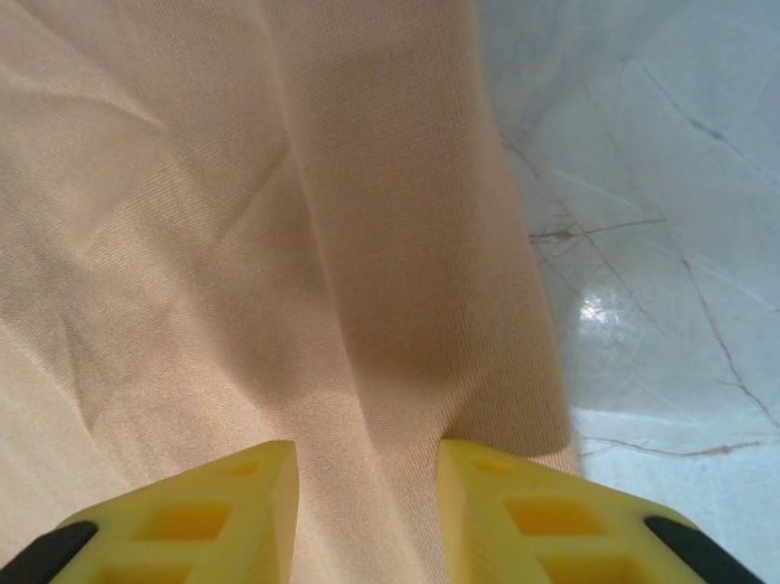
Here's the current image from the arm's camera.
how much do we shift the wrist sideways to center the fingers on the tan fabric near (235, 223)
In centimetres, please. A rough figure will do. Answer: From here, 2 centimetres left.
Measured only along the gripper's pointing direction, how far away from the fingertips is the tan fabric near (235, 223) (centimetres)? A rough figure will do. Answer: Roughly 2 centimetres ahead of the tips.
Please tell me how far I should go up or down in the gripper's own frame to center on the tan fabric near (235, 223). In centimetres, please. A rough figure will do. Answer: It's 4 centimetres up in the gripper's frame.
